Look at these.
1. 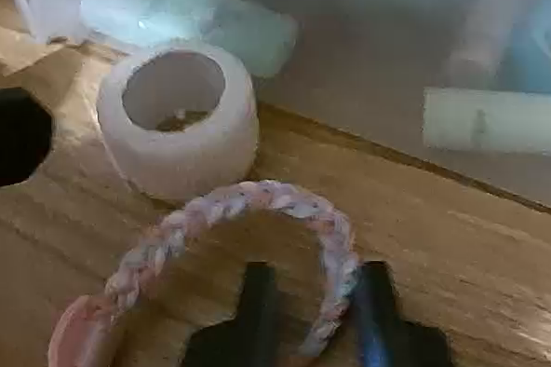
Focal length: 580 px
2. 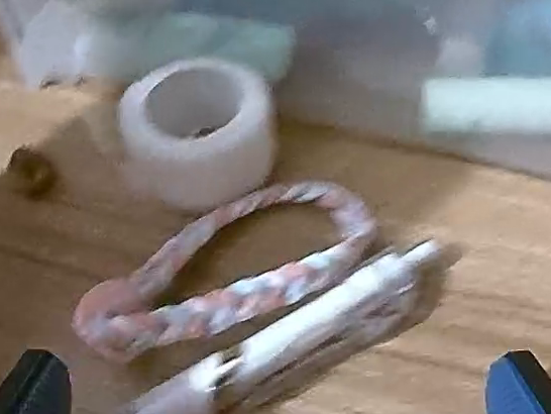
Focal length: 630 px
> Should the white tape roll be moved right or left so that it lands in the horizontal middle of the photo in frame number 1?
right
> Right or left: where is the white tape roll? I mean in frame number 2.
left
